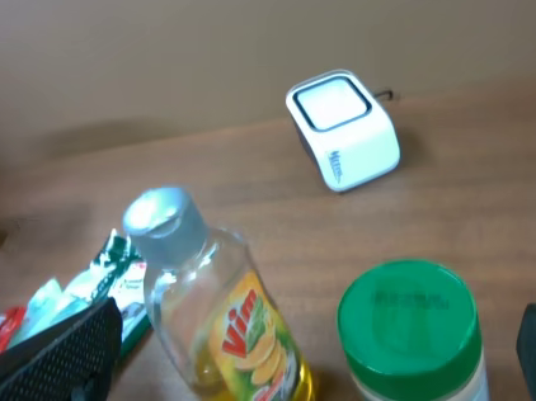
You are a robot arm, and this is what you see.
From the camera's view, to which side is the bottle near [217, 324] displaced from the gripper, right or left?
left
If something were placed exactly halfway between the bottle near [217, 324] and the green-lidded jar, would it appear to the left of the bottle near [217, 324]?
no
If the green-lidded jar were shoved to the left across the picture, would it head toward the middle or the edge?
the middle
